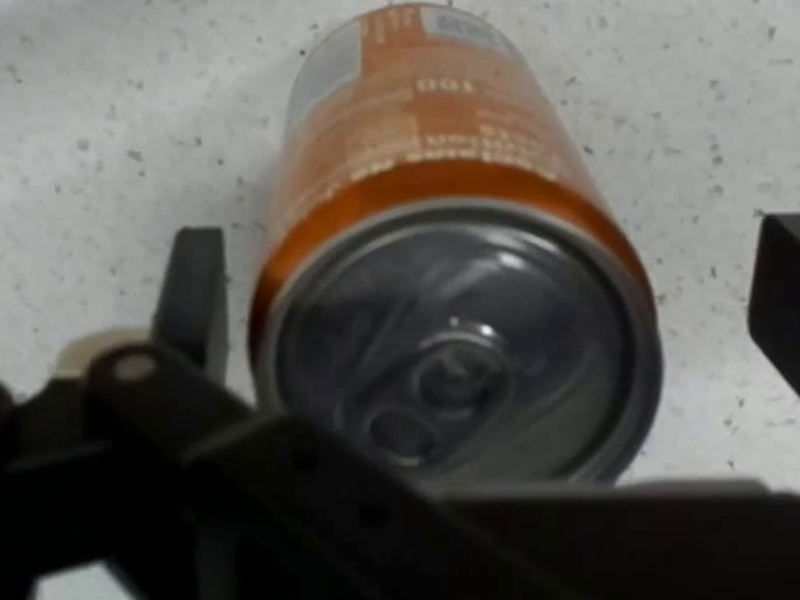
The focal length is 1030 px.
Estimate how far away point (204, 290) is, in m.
0.137
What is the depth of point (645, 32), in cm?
22.4
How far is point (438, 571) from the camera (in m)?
0.078
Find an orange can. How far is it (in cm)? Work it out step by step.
Location: (455, 312)
Opposite edges: (269, 243), (628, 243)
Size in pixels = 628 - 269 = 359 px
Actual size: about 4.9 cm
Distance from the camera = focal length * actual size / size in pixels = 1030 * 4.9 / 359 = 14.1 cm
